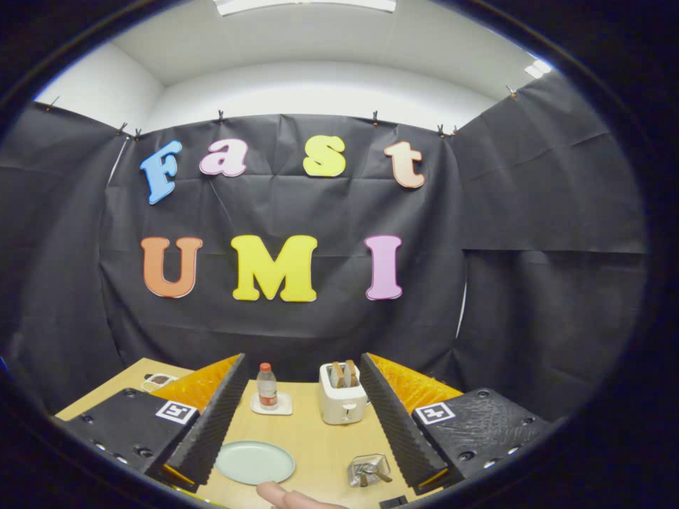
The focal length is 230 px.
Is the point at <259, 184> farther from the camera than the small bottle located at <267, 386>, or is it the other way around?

The point at <259, 184>

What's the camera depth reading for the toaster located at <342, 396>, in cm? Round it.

49 cm

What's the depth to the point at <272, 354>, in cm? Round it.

85 cm

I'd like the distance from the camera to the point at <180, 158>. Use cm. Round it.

85 cm

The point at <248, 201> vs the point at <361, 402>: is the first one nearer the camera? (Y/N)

N

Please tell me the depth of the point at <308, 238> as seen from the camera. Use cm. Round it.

94 cm

